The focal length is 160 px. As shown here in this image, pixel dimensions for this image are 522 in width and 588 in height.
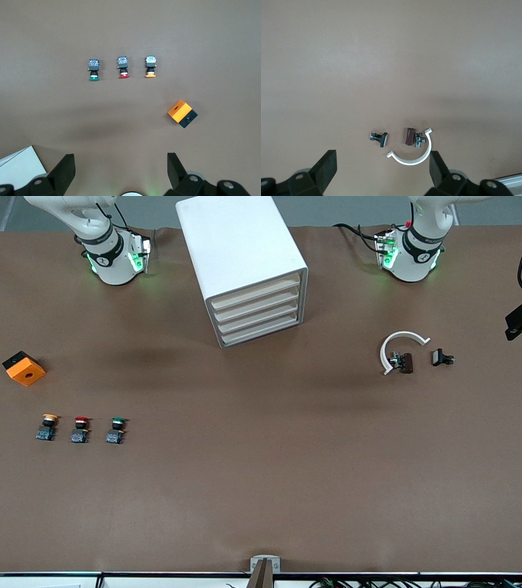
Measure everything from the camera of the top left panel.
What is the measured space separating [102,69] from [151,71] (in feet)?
0.626

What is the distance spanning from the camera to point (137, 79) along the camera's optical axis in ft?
2.036

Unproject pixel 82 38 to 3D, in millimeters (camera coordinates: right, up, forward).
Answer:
(-187, 228, 596)

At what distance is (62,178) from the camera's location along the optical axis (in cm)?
12.3

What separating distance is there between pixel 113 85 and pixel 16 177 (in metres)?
0.458

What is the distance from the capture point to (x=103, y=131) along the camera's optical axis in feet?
2.144

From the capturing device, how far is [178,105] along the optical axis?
0.589 m

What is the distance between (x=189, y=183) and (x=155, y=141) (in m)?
0.577

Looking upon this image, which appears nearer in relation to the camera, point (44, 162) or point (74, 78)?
point (74, 78)

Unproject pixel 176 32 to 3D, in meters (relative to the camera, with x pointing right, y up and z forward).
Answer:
(0.169, 0.250, 0.590)

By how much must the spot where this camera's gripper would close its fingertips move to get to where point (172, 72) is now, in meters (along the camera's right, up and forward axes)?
(0.173, 0.162, 0.451)

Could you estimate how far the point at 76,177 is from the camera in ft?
2.250

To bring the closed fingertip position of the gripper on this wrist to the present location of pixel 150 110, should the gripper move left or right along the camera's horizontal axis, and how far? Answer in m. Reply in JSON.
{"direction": "right", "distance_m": 0.087}

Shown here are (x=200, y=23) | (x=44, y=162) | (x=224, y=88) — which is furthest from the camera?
(x=44, y=162)

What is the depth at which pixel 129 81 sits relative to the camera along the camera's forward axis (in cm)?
62.2

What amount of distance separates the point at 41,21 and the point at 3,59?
0.212 meters

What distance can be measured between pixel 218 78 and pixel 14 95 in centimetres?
81.7

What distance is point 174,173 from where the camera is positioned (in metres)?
0.126

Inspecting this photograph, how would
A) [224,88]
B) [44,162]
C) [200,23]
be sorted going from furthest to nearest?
[44,162], [224,88], [200,23]

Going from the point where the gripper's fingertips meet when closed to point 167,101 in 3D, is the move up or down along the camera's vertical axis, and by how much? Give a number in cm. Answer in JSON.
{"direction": "up", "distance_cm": 4.7}

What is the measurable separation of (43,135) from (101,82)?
1.090ft

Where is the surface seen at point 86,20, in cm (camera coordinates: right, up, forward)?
(-16.7, 29.3, 58.5)

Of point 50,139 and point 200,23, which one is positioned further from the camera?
point 50,139

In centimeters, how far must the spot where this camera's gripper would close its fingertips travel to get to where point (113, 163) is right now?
56.1

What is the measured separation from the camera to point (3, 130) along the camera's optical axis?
0.652m

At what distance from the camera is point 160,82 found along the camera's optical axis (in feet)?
2.040

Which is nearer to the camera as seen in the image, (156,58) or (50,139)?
(156,58)
